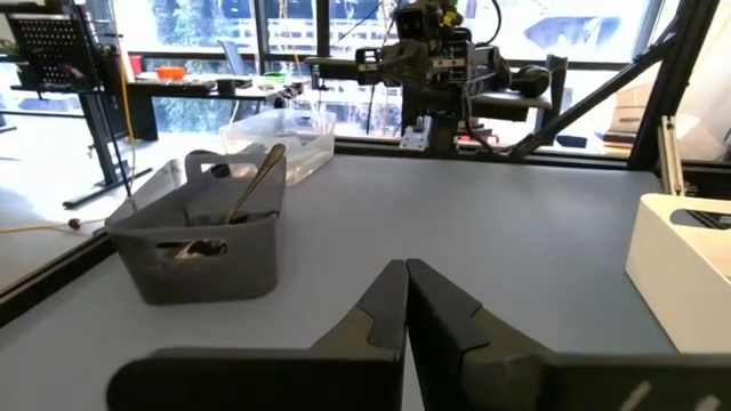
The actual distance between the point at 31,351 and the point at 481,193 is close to 53.8 centimetres.
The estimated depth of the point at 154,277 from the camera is 31.6 centimetres.
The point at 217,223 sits 43.0 centimetres from the camera.
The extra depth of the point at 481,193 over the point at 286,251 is 15.4 centimetres.
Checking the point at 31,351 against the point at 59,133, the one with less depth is the point at 31,351.
